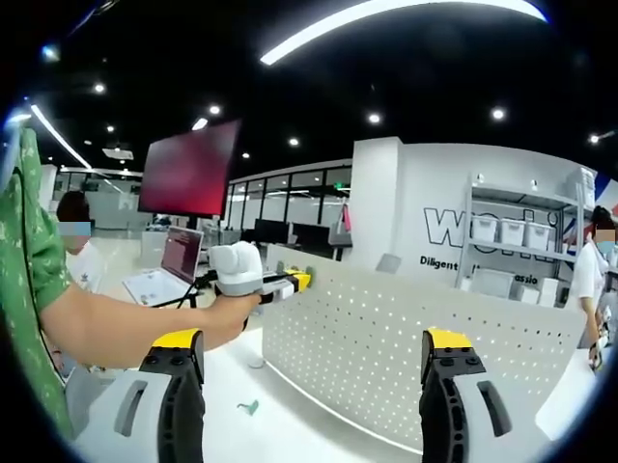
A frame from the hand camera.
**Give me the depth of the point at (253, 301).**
The camera is separated from the point at (253, 301) by 292 millimeters.

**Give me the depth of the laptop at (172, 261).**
The camera is separated from the laptop at (172, 261) by 793 millimeters.

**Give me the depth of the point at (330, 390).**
The camera is separated from the point at (330, 390) by 367 millimeters.

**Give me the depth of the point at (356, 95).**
The camera is separated from the point at (356, 95) by 2292 millimeters.

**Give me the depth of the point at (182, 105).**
The camera is separated from the point at (182, 105) by 2346 millimeters.

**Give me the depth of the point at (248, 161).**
The camera is separated from the point at (248, 161) by 5357 millimeters.

